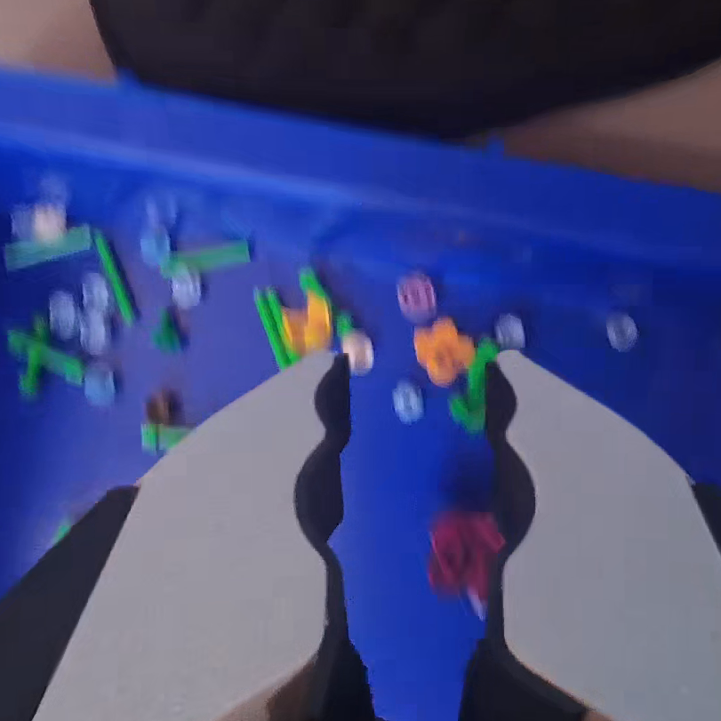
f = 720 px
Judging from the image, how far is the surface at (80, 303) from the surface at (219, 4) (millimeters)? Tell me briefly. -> The estimated distance from the surface at (219, 4) to the surface at (80, 303) is 81 millimeters.
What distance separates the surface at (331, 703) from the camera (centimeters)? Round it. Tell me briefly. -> The distance from the camera to the surface at (331, 703) is 7 centimeters.
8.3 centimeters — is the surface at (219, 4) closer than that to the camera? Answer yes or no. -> no
